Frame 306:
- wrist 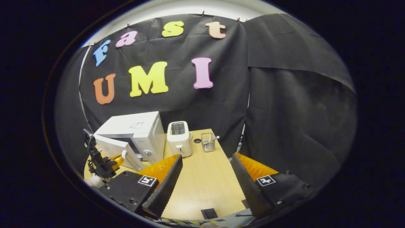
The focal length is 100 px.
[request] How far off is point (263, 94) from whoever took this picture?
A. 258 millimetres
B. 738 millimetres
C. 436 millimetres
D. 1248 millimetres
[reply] B.
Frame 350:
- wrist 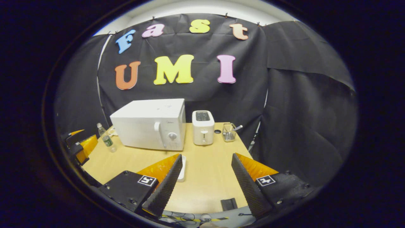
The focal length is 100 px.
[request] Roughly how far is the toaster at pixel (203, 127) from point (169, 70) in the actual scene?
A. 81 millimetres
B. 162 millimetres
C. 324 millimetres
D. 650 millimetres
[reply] D.
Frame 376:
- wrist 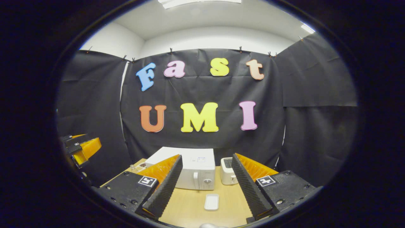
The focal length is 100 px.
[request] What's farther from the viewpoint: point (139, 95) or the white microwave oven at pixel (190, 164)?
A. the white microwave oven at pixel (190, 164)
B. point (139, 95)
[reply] B.
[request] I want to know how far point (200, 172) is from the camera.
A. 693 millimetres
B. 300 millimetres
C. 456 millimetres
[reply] C.
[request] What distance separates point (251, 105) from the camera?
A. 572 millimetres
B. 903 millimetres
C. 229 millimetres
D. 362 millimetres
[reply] B.
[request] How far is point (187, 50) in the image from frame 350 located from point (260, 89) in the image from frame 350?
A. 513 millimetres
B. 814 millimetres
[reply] B.
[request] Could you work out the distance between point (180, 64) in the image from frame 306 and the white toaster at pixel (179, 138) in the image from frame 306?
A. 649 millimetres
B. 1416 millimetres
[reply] A.
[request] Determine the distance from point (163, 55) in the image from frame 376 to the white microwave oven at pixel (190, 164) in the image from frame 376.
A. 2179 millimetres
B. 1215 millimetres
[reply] B.
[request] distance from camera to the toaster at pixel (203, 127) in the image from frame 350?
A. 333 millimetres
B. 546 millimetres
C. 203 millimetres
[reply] B.
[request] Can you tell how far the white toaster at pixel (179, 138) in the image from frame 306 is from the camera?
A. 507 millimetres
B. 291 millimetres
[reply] A.
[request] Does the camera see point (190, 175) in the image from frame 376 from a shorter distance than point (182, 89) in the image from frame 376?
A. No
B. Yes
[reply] B.
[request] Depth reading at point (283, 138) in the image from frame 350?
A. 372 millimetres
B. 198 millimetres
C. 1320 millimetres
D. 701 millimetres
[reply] D.
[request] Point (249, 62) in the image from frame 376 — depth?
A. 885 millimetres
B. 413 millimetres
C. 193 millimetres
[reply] A.
